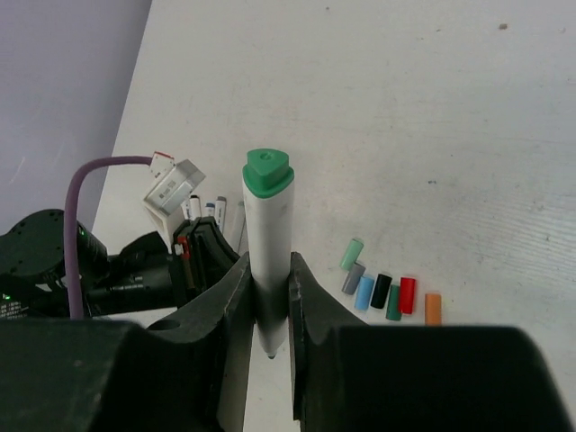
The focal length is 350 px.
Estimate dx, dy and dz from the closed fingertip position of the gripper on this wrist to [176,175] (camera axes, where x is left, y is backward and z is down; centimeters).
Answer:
(8.3, -13.4, -5.3)

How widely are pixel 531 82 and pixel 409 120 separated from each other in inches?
3.83

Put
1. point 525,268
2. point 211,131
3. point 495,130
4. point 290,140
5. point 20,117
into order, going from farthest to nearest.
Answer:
point 20,117, point 211,131, point 290,140, point 495,130, point 525,268

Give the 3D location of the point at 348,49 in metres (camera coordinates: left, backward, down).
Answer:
(-0.068, -0.393, -0.192)

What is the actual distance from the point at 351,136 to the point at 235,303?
31.5 cm

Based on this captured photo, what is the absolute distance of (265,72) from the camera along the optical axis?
1.570ft

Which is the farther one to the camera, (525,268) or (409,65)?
(409,65)

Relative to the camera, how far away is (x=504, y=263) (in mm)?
267

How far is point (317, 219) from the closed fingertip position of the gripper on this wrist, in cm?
24.0

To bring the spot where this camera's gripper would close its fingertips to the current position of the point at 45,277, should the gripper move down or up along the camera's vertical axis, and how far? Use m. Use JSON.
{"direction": "down", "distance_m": 0.024}

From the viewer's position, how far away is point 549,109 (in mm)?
264

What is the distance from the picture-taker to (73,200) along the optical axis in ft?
0.886

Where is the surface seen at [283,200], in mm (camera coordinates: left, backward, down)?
(1, -89, -5)

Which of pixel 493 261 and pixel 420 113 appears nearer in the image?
pixel 493 261

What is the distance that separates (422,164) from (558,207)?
10.8cm

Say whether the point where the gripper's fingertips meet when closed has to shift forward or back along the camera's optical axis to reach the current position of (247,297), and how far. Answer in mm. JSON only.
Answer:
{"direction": "back", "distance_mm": 40}

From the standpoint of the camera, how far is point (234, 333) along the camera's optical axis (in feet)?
0.274

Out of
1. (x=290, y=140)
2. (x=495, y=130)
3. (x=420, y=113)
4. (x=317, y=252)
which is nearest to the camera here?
(x=495, y=130)

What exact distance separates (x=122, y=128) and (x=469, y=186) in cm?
70.0

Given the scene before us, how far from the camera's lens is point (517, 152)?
0.894 ft

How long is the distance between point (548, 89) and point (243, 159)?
0.337 meters

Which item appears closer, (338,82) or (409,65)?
(409,65)

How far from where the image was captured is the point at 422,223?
312mm

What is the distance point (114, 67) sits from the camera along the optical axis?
773mm

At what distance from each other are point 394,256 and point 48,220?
29.0cm

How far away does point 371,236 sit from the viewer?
1.121 feet

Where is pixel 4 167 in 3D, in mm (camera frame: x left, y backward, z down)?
(547, -672, -103)
